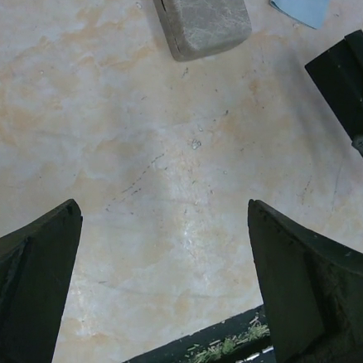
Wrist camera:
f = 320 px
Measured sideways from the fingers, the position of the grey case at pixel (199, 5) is 1 in to the right.
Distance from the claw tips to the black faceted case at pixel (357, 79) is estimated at 8 in.
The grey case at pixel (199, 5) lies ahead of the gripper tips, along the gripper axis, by 7 in.
